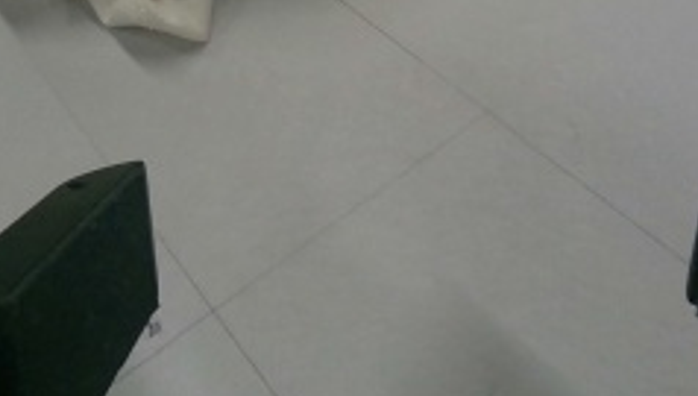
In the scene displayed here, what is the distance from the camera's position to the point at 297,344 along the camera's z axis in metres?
0.15

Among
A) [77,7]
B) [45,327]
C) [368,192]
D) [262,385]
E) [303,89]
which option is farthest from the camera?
[77,7]

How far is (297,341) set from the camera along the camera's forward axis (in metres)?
0.15

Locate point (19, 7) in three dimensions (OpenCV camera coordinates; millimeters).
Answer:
(-119, -69, 228)

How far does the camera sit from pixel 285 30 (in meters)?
0.21

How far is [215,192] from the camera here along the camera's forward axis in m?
0.18

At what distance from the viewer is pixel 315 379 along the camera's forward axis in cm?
14.6

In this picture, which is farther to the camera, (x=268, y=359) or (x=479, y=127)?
(x=479, y=127)

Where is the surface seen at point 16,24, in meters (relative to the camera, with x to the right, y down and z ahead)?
(-0.117, -0.061, 0.223)

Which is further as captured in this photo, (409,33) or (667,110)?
(409,33)

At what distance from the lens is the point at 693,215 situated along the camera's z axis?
0.16m

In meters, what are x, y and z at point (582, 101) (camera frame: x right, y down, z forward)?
(0.068, -0.028, 0.182)

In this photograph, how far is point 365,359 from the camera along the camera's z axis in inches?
5.79

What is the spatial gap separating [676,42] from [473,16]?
2.48 inches

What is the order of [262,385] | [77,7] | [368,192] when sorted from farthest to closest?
[77,7], [368,192], [262,385]

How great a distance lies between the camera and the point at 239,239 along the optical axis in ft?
0.55

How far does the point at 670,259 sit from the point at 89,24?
19.5 centimetres

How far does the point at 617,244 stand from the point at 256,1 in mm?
141

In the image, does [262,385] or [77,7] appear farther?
[77,7]

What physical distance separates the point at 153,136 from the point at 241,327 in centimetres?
6.8

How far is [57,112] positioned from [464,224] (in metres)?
0.13

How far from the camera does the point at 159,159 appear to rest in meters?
0.18

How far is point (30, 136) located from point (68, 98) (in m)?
0.02
